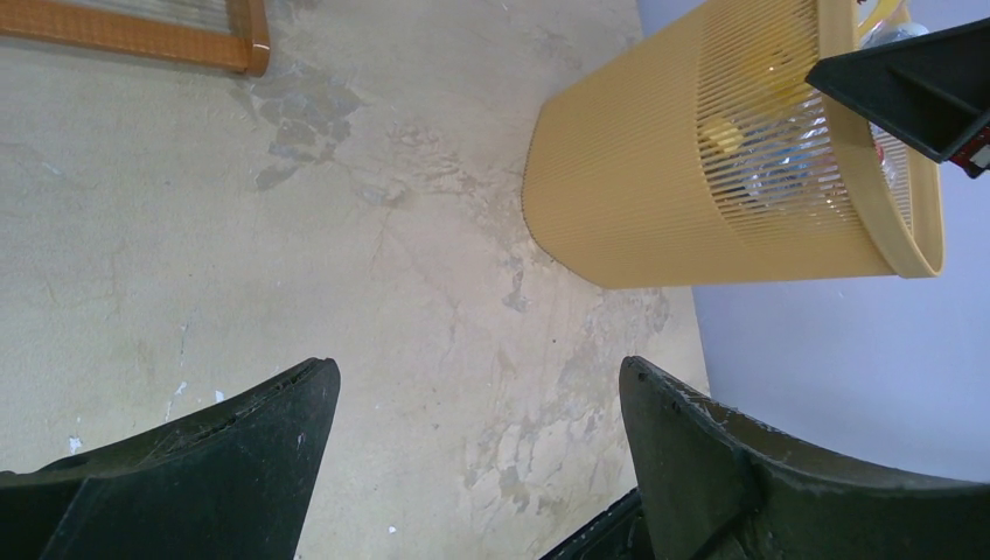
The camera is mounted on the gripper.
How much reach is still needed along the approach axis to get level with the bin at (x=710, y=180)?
21.9 centimetres

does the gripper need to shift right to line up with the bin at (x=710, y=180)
yes

